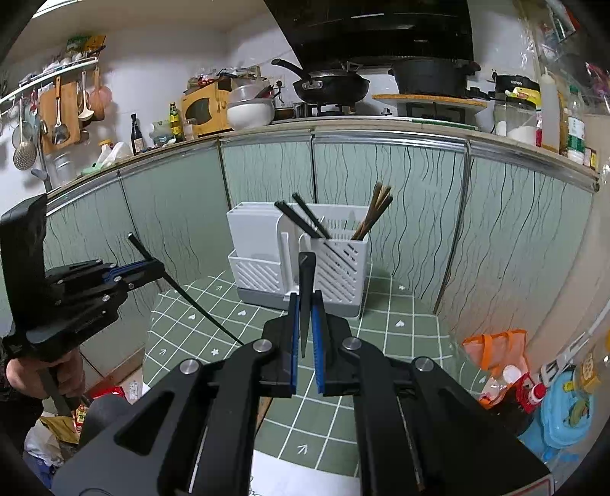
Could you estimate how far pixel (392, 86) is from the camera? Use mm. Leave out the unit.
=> 891
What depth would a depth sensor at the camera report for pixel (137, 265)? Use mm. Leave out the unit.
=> 175
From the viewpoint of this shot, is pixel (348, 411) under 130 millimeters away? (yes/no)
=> No
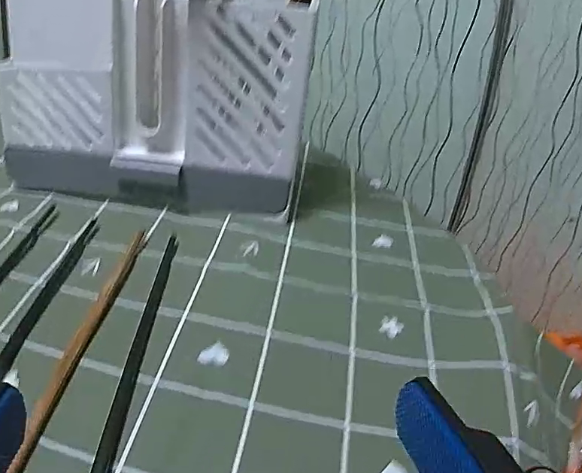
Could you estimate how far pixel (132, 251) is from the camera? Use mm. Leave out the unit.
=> 288
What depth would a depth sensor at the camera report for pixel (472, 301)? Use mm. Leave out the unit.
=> 302
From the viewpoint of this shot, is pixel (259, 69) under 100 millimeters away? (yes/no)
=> No
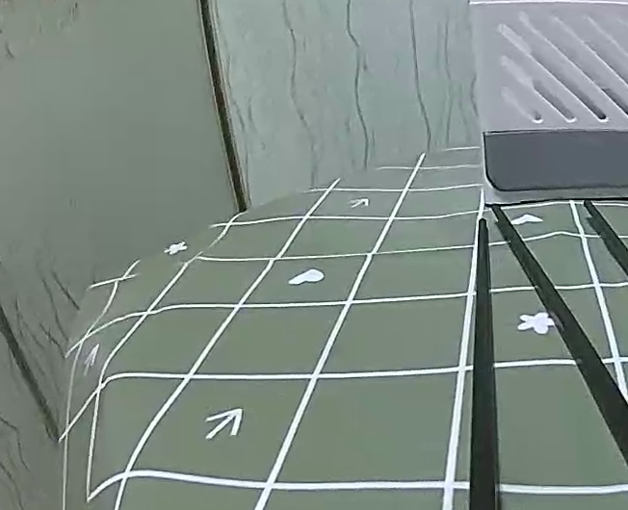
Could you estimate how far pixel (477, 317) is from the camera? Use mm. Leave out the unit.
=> 202
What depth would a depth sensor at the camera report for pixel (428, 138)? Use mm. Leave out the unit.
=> 752
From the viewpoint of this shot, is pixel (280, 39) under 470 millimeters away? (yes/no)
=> No
